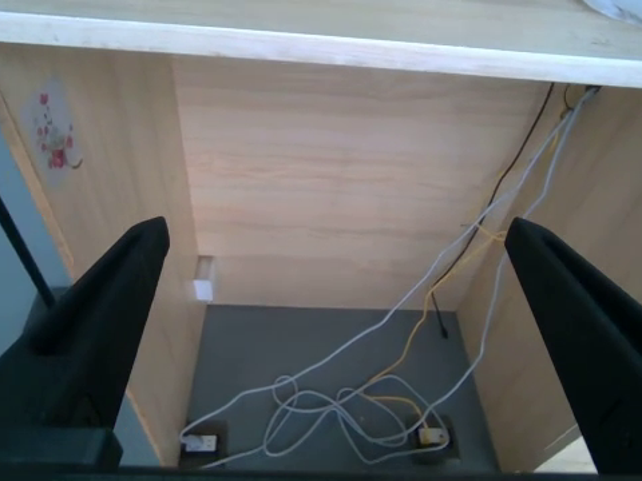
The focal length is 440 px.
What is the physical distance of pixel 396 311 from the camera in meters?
1.326

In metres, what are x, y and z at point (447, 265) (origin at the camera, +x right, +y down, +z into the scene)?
(0.342, 0.069, 1.211)

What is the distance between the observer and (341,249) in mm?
1144

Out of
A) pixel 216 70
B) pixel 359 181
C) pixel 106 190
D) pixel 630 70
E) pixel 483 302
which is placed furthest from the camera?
pixel 483 302

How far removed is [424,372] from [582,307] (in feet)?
3.899

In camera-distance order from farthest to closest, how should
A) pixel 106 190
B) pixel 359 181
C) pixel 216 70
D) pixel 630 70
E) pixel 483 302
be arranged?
pixel 483 302
pixel 359 181
pixel 216 70
pixel 106 190
pixel 630 70

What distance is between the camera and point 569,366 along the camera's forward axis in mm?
104

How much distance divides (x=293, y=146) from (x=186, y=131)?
0.216 m

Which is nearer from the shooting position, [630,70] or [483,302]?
[630,70]

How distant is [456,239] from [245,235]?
532 millimetres

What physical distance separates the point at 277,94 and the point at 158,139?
9.67 inches

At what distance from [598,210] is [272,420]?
84.1 centimetres

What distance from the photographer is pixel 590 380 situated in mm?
97

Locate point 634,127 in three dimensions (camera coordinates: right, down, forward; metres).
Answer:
(0.507, -0.183, 0.736)

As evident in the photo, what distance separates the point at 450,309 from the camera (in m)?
1.336

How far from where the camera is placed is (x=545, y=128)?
36.21 inches

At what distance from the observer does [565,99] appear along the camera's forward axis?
0.862 meters

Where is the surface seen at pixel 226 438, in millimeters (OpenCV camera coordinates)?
(-224, 476, 1051)

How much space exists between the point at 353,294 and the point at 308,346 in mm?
195

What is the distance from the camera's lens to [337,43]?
9.30 inches

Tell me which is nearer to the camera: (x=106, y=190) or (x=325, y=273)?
(x=106, y=190)

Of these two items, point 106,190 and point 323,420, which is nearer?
point 106,190

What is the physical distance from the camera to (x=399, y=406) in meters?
1.144
